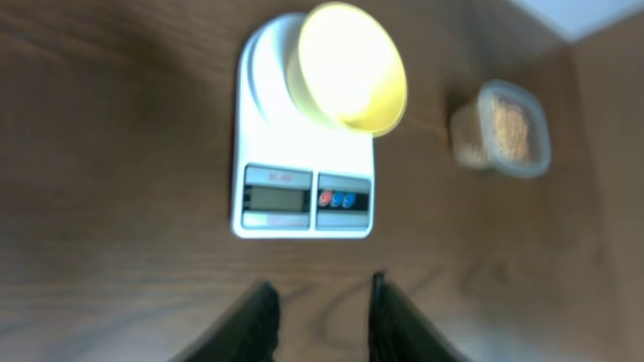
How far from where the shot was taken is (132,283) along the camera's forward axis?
24.5cm

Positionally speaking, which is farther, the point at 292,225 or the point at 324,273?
the point at 324,273

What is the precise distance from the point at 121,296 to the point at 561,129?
0.862m

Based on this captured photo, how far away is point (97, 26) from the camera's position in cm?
25.9

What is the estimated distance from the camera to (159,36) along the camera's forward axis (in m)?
0.284

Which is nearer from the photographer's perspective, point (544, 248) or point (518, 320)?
point (518, 320)

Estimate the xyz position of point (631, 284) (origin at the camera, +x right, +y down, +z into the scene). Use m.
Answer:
(0.698, 0.234, 0.734)

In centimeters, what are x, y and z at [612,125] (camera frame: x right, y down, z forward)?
(69.3, -13.2, 77.6)

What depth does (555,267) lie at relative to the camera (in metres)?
0.611

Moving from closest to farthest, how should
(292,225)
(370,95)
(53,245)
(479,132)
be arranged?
1. (53,245)
2. (292,225)
3. (370,95)
4. (479,132)

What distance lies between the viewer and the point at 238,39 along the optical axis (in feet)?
1.066

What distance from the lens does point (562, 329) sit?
0.588 metres

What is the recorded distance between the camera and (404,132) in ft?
1.434

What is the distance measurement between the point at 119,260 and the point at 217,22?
227 mm

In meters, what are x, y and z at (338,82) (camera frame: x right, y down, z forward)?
(0.017, -0.097, 0.328)

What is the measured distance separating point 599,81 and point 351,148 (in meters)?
0.823

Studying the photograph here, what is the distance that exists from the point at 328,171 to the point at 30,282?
0.786 ft

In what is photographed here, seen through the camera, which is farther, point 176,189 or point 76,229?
point 176,189

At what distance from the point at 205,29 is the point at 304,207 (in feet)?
0.620

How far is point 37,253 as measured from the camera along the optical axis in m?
0.219

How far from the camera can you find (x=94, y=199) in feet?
0.790

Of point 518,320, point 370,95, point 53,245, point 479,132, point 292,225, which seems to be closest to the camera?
point 53,245

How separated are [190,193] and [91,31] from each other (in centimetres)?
14.4
